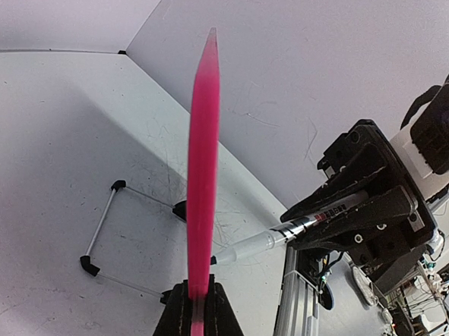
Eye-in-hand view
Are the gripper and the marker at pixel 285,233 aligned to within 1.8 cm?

no

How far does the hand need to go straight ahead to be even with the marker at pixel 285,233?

0.030 m

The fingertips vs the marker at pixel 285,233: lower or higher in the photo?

lower

